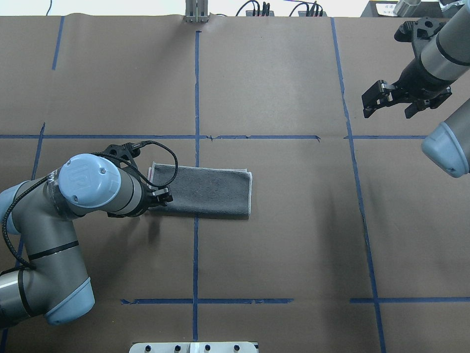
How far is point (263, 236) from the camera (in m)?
0.81
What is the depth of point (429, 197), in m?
0.85
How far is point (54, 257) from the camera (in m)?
0.51
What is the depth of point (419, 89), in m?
0.60
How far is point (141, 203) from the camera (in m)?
0.64
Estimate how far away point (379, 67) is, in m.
0.98
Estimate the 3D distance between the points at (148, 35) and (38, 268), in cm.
75.3
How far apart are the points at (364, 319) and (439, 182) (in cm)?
39.3
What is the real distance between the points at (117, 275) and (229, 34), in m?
0.74
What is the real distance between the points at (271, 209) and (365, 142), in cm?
31.1
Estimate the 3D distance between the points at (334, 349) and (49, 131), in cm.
84.4
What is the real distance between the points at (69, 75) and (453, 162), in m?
0.91
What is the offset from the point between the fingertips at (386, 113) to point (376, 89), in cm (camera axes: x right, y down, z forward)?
-6.5, -2.9, -8.9
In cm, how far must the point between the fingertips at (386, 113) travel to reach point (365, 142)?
16.0
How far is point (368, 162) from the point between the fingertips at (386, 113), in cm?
16.4
